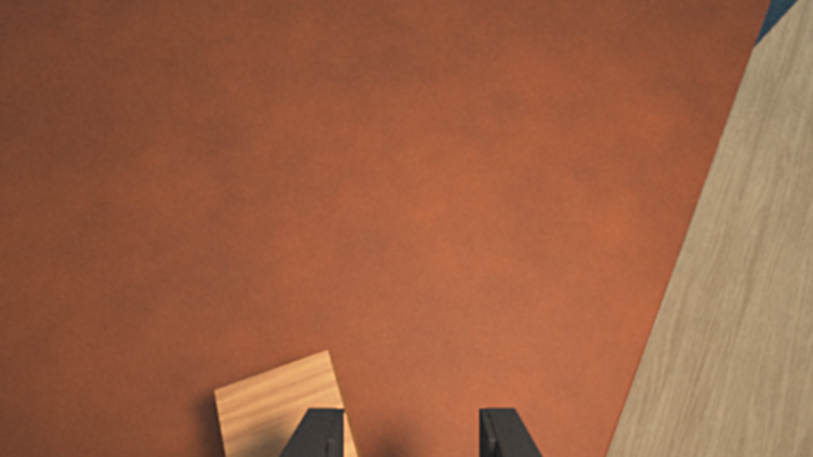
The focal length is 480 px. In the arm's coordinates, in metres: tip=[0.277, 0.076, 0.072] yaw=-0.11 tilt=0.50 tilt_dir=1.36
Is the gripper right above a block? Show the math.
Block: at (276, 414)
Where the gripper would land: (400, 443)
Error right in the image: about -0.055 m
Error up in the image: about 0.010 m
Image right, in the arm's axes = (cos(yaw), sin(yaw)) = (cos(-0.11), sin(-0.11)) = (0.994, -0.110)
Image up, in the arm's axes = (-sin(yaw), cos(yaw)) = (0.110, 0.994)
Move = error right * image right + error up * image up = -0.055 * (0.994, -0.110) + 0.010 * (0.110, 0.994) = (-0.054, 0.016) m
Goal = tip + move = (0.277, 0.076) + (-0.054, 0.016) = (0.223, 0.092) m
Distance to move = sqrt((-0.054)^2 + 0.016^2) = 0.056 m
Lined up (within 0.02 m)? 0.056 >= 0.02, so no
